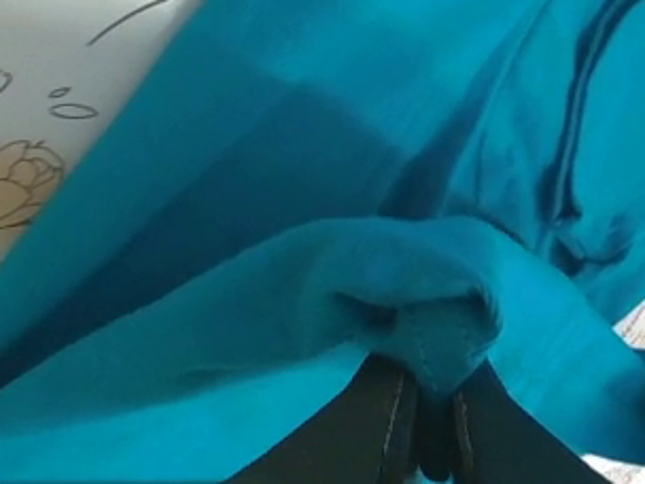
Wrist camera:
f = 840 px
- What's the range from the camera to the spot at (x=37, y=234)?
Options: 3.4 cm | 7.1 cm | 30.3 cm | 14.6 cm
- 14.6 cm
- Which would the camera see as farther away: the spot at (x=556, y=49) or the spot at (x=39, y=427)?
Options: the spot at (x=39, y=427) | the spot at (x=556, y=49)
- the spot at (x=556, y=49)
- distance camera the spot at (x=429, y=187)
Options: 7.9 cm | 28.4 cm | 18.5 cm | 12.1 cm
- 18.5 cm
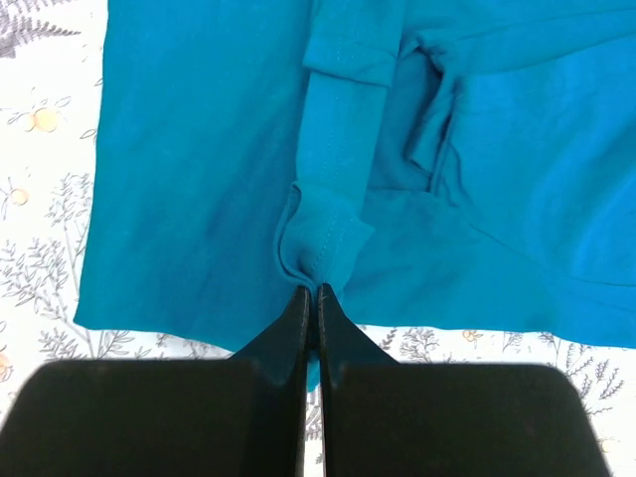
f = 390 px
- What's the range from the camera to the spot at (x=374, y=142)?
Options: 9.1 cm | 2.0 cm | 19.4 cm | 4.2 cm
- 19.4 cm
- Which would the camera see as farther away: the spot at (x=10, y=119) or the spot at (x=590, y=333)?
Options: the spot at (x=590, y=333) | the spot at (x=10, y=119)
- the spot at (x=590, y=333)
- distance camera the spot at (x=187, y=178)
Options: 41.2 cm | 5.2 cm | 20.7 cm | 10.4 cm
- 20.7 cm
